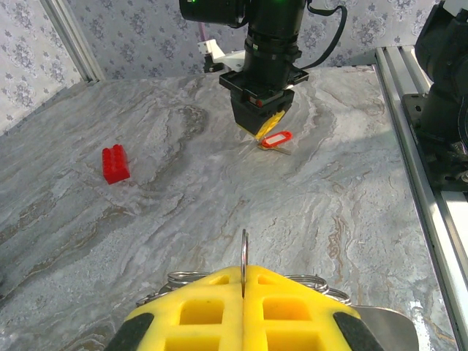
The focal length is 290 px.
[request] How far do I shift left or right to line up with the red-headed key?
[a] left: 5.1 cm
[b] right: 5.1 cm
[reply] [b]
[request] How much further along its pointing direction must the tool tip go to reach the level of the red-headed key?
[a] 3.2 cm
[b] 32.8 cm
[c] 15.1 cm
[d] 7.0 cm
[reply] [b]
